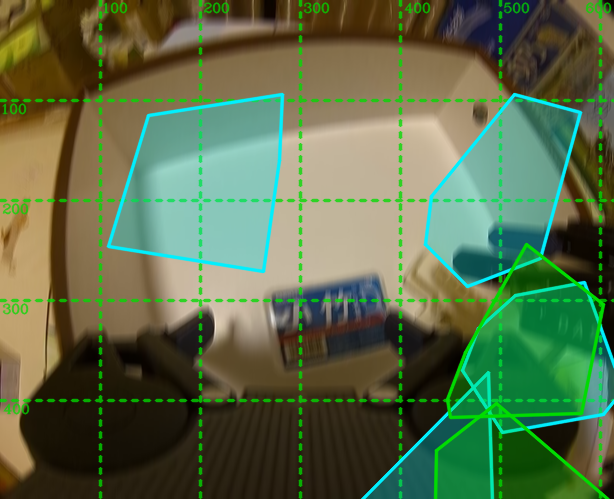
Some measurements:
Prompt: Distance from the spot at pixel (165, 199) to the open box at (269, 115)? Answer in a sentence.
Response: The segment joining the open box at (269, 115) and the spot at pixel (165, 199) has a length of 11.6 cm.

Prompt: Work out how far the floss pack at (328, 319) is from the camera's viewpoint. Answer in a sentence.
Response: The z-distance from the camera to the floss pack at (328, 319) is 18.0 cm.

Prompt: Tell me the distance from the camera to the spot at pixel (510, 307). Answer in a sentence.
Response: From the look of it, the spot at pixel (510, 307) is 20.9 cm from the camera.

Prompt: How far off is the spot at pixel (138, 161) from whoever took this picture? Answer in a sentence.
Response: The photo places the spot at pixel (138, 161) at a depth of 21.9 cm.

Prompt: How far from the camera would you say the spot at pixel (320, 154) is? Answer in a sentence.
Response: The spot at pixel (320, 154) has a depth from the camera of 25.8 cm.

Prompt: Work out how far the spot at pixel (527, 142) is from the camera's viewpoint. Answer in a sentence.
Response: In this image, the depth of the spot at pixel (527, 142) is roughly 18.4 cm.

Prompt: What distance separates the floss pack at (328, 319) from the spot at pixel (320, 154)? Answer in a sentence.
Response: As the crow flies, the floss pack at (328, 319) to the spot at pixel (320, 154) is 15.4 cm.

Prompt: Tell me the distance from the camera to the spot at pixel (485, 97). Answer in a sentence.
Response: The photo places the spot at pixel (485, 97) at a depth of 21.2 cm.

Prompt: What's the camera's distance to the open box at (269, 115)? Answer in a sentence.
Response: From the look of it, the open box at (269, 115) is 22.7 cm from the camera.

